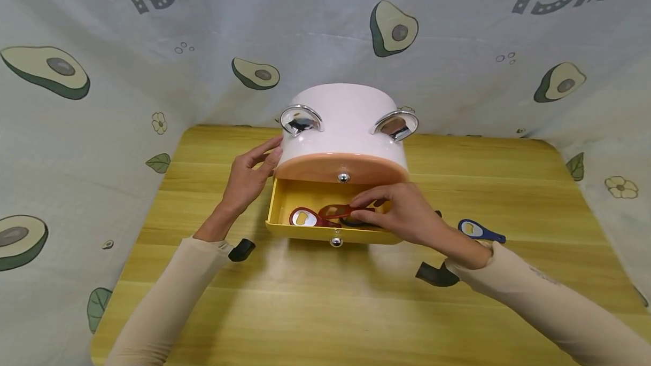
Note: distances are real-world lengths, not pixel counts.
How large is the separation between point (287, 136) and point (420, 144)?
1.355ft

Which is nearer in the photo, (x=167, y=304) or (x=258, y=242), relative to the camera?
(x=167, y=304)

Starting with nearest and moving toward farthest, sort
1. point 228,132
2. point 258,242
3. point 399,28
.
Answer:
point 399,28, point 258,242, point 228,132

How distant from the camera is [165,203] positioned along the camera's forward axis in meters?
0.548

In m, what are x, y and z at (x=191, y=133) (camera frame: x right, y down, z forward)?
(-0.364, -0.149, 0.654)

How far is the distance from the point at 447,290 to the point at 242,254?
394mm

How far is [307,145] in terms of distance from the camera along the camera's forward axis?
37.9cm

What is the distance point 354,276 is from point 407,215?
0.799 feet

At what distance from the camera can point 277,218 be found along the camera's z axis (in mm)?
452

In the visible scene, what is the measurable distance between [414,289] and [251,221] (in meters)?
0.363

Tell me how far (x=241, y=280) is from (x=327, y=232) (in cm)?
21.5

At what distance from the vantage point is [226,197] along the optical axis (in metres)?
0.370

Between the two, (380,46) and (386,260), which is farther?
(386,260)

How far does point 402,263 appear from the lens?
0.530 m

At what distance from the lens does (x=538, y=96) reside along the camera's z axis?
54.6 cm

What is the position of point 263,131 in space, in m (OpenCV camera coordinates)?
(-0.171, -0.158, 0.677)

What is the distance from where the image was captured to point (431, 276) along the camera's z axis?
353 millimetres

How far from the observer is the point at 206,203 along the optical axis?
545 millimetres

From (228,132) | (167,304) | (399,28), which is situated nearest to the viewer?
(167,304)

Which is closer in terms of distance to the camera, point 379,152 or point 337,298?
point 379,152

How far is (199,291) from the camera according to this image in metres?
0.348

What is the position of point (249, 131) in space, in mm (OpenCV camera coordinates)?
(-208, -159, 671)

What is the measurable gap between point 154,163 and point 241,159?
1.026 feet
